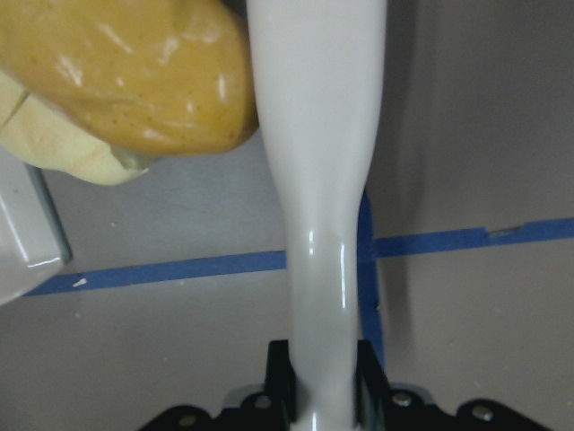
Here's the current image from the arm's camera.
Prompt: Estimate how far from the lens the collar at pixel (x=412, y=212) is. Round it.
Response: I can't tell, because I don't see any collar.

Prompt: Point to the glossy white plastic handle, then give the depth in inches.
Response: (x=321, y=161), 5 in

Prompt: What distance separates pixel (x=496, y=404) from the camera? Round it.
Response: Around 4 in.

